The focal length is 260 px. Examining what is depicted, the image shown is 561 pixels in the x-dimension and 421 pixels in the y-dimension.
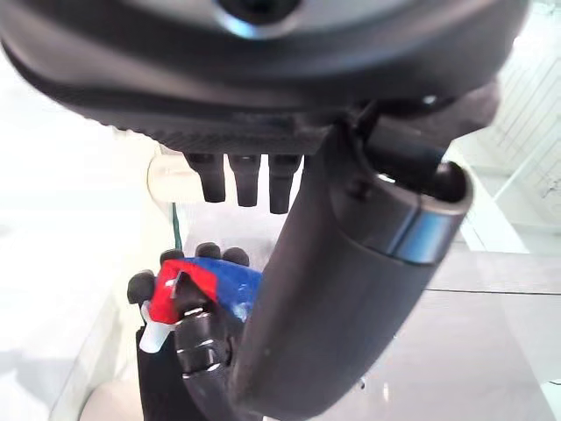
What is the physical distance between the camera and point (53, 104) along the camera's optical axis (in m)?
0.263

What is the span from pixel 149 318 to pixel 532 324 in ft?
3.278

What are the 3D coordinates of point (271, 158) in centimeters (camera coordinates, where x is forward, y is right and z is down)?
(12.7, -0.5, -2.9)

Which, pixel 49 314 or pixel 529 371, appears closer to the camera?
pixel 49 314

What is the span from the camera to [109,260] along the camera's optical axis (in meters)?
0.340

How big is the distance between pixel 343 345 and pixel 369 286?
0.90 inches

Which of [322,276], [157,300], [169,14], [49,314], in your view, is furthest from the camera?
[49,314]

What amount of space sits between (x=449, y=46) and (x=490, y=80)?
1.4cm

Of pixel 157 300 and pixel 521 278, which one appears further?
pixel 521 278

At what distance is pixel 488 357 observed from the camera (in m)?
0.760

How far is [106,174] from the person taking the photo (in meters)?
0.332

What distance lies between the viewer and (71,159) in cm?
30.7

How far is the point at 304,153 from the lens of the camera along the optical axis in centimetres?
8.9

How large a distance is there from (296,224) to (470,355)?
0.966 metres

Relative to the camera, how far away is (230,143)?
76 mm

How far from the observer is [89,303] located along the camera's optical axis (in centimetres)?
30.2

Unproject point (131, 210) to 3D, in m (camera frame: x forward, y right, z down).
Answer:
(0.386, -0.220, -0.012)

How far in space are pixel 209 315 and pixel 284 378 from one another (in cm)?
9.8

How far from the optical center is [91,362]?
0.298 meters

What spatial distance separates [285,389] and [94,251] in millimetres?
348

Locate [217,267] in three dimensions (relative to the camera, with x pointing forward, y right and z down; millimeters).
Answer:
(172, -42, 31)

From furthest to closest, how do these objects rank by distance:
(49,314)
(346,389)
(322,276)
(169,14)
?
1. (49,314)
2. (346,389)
3. (322,276)
4. (169,14)

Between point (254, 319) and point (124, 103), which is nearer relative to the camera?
point (124, 103)
